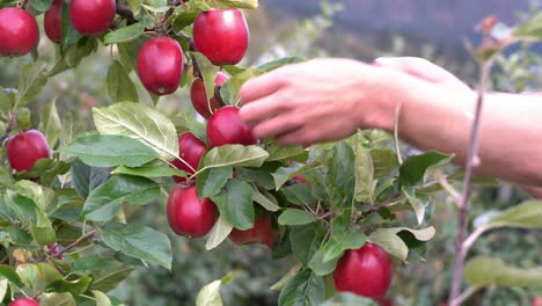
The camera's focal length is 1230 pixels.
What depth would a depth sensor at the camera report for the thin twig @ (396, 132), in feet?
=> approx. 4.3 feet
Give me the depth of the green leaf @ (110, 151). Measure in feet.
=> approx. 4.9 feet
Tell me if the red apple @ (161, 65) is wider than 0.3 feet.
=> no
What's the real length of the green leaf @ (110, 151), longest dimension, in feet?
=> approx. 0.4 feet
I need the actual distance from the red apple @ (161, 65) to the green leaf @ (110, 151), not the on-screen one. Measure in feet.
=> approx. 0.6 feet
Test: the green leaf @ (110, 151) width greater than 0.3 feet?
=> no
